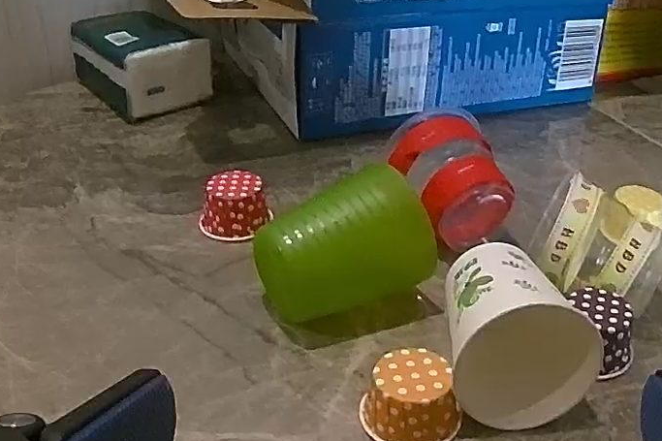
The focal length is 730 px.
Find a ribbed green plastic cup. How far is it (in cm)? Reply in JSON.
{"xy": [360, 242], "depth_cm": 37.6}
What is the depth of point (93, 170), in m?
0.526
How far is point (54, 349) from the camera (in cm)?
35.5
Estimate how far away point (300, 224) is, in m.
0.372
